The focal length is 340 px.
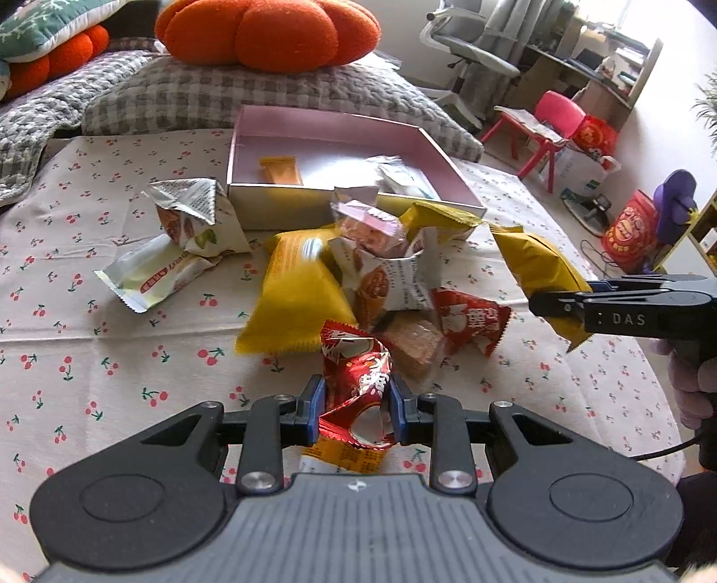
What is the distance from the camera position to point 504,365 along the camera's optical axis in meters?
0.253

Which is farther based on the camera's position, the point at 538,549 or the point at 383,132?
the point at 383,132

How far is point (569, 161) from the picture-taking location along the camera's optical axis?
1.311 metres

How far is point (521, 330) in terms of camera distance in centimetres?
28.5

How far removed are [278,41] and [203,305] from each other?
346 mm

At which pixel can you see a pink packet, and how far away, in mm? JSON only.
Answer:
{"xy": [371, 226], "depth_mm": 203}

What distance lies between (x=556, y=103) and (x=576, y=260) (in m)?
1.456

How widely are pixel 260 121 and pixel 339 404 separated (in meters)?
0.371

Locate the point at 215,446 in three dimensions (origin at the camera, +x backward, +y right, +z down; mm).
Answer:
(-79, -38, 39)

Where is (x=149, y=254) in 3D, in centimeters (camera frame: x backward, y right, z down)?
(-21.2, -15.4, -3.7)

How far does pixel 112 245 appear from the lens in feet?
0.750

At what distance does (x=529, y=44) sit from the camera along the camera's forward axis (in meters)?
1.473

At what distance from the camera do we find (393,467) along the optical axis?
183mm

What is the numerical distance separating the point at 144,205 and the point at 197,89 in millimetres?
200

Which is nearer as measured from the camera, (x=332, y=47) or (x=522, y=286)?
(x=522, y=286)

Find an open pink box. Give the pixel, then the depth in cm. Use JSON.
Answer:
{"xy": [251, 134], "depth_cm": 37.3}

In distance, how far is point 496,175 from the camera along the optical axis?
0.510 m

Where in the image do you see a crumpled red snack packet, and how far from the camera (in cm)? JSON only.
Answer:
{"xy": [356, 385], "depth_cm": 14.1}

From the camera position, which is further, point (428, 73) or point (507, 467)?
point (428, 73)

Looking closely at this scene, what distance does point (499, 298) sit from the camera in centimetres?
30.4
